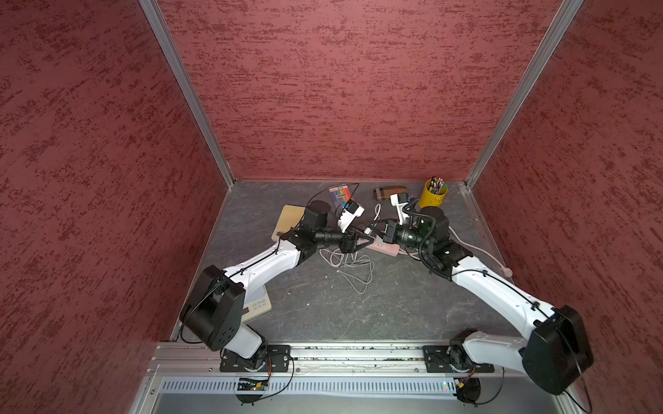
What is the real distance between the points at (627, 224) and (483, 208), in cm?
59.1
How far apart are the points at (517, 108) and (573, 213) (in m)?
0.45
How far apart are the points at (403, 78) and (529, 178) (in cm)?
57.2
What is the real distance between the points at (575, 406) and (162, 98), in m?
1.52
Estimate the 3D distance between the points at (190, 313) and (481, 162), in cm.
122.1
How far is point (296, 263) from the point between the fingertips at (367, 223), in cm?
25.2
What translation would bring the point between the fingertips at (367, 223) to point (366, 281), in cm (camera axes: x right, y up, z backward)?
1.3, -22.0, -14.2
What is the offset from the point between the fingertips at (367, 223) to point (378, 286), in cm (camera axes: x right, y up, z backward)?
5.8, -23.8, -14.4
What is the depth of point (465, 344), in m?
0.64
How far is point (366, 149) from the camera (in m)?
1.12
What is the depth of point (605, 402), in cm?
63.7
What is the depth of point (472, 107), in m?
0.96
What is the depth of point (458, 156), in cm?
115.5
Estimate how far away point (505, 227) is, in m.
1.02
